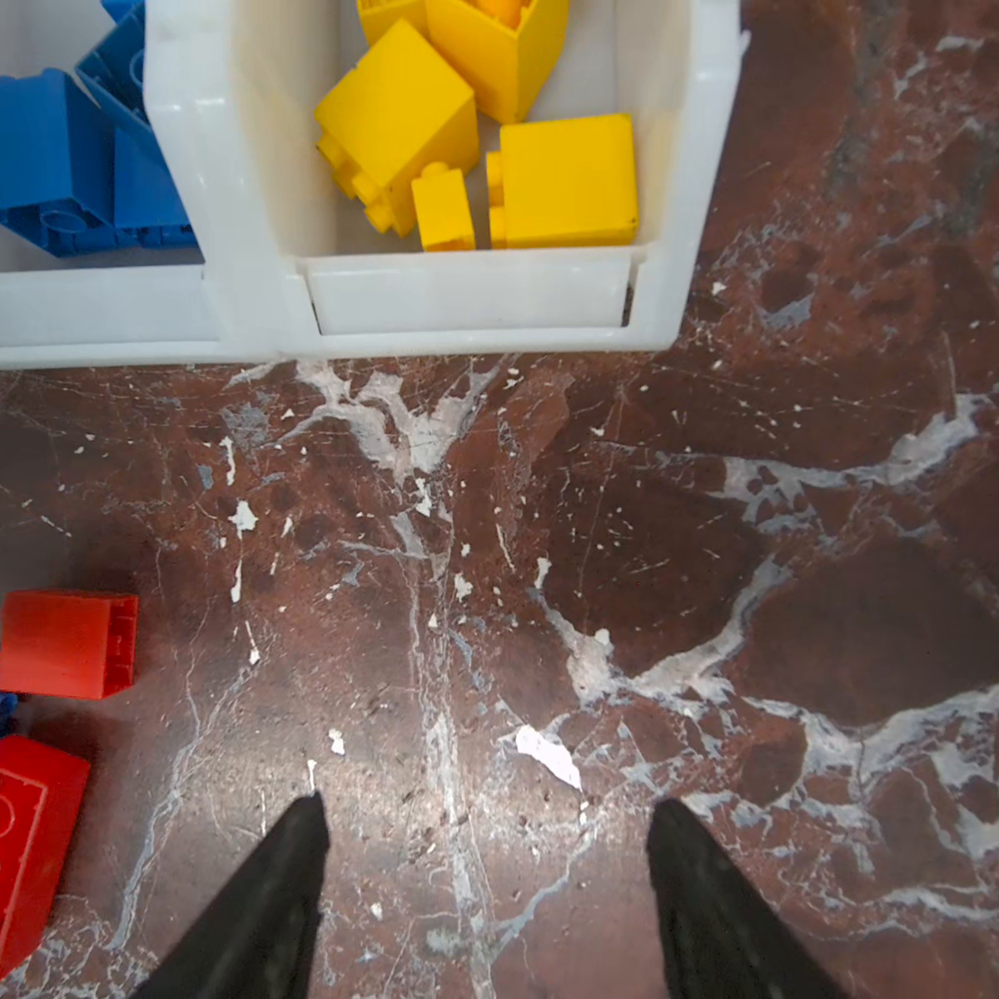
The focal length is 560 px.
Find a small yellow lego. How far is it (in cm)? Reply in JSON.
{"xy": [397, 116], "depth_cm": 16.8}
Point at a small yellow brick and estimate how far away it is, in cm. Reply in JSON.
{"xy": [436, 189], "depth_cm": 16.7}
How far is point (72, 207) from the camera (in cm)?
18.4
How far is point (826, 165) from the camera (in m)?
0.193
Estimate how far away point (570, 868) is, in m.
0.191
